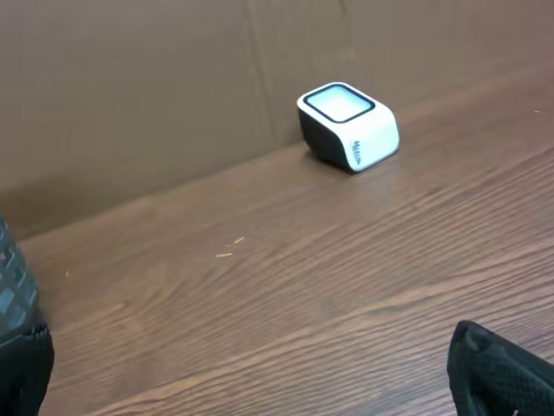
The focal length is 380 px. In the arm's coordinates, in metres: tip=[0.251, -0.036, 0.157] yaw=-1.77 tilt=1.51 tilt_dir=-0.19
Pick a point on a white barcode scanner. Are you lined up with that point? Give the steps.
White barcode scanner: at (347, 121)
Going straight down, the gripper lands: below the image
Gap right in the image ≈ 0.110 m
Gap up in the image ≈ 0.406 m
Image right, in the arm's axes = (cos(yaw), sin(yaw)) = (cos(-1.77), sin(-1.77)) = (-0.198, -0.980)
Image up, in the arm's axes = (-sin(yaw), cos(yaw)) = (0.980, -0.198)
Move = gap right × image right + gap up × image up = 0.110 × (-0.198, -0.980) + 0.406 × (0.980, -0.198) = (0.376, -0.188) m
Goal = tip + move = (0.251, -0.036) + (0.376, -0.188) = (0.627, -0.224) m
Distance to move = √(0.376² + (-0.188)²) = 0.420 m
Lined up (within 0.02 m)? 0.420 ≥ 0.02, so no
